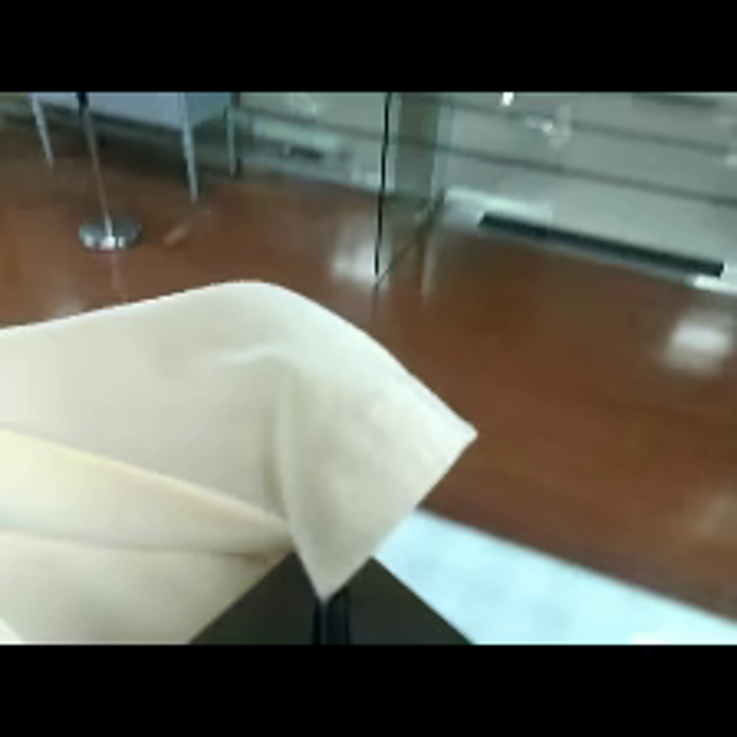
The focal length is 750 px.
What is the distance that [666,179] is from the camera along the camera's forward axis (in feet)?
7.21

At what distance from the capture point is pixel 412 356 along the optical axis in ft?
5.98

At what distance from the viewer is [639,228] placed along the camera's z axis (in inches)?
90.30

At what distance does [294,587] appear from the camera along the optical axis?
0.16 meters

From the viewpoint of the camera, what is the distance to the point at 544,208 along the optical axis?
2.38 metres

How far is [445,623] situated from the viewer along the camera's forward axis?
141 millimetres

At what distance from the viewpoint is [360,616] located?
5.68 inches

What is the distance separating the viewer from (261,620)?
0.461 feet
